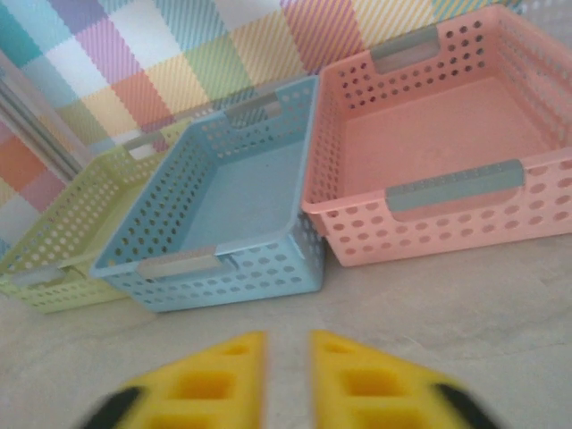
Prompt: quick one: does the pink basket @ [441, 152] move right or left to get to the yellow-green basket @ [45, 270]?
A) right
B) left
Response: B

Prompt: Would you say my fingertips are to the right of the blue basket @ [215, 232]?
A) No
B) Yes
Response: B

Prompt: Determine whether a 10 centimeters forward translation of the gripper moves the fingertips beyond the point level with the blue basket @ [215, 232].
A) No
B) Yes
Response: A

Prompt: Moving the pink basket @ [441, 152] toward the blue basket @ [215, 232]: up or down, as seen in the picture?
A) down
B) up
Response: A

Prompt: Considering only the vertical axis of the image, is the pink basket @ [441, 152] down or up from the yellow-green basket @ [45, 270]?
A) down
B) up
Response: B

